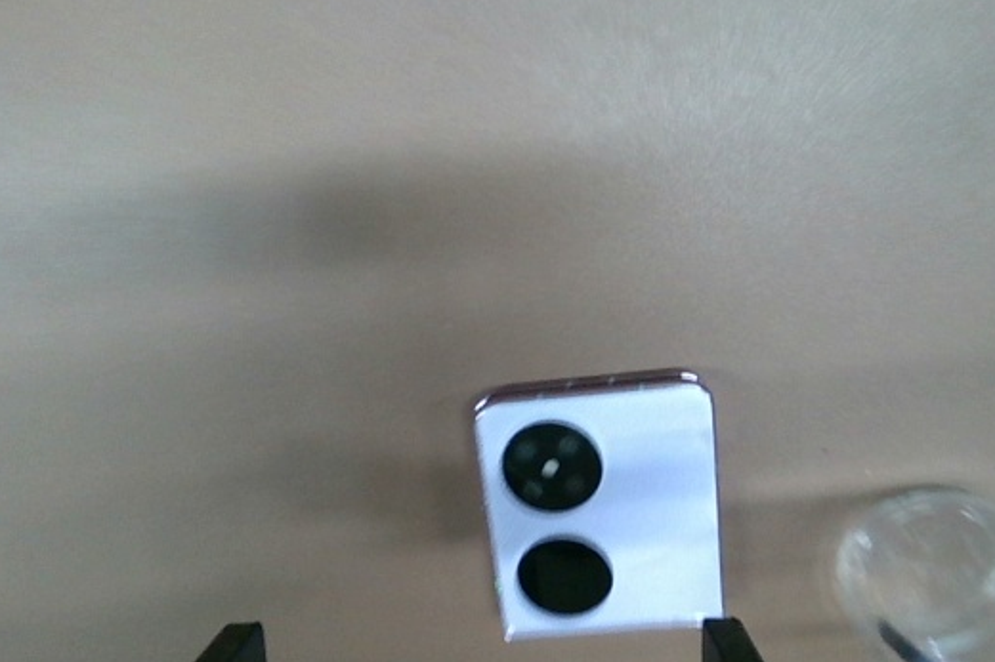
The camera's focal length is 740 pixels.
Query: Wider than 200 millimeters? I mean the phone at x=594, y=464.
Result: no
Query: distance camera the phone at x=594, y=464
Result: Depth: 9.7 inches.
